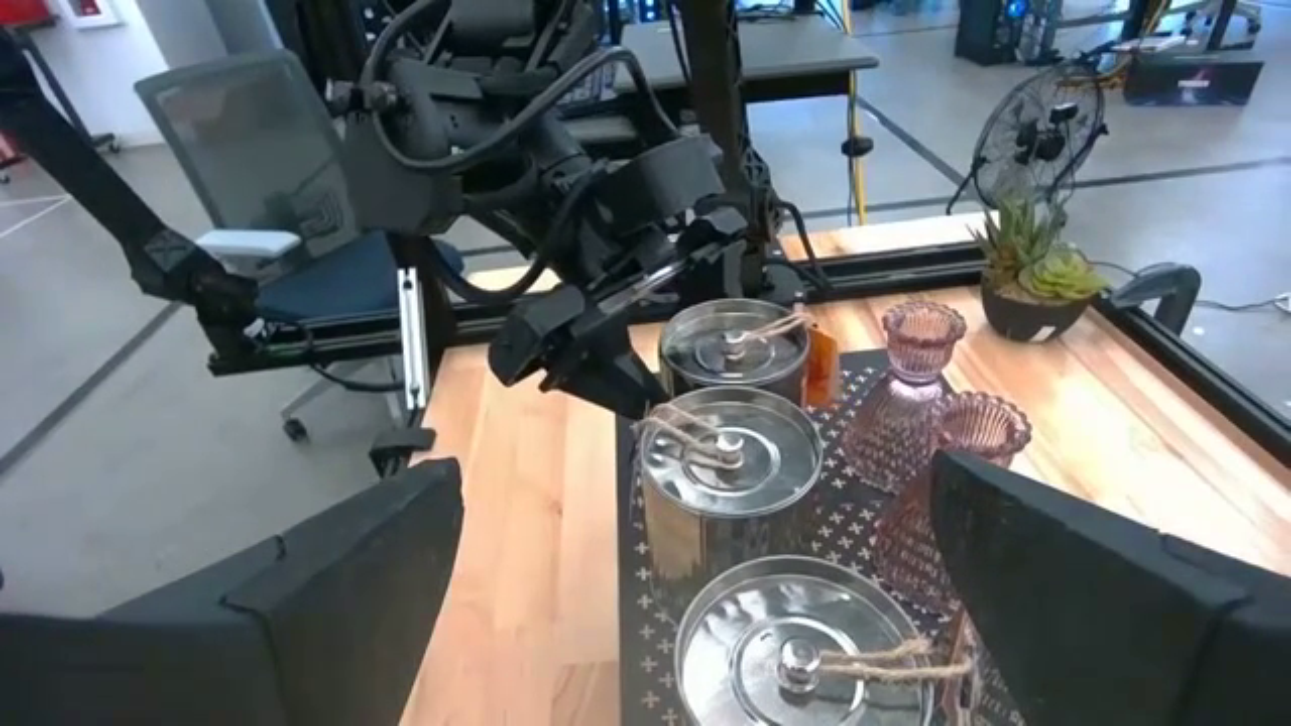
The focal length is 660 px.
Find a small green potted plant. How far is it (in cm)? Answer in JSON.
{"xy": [1041, 283], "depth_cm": 63.4}
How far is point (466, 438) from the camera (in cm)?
64.5
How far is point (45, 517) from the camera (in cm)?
182.8
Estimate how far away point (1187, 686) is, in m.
0.06
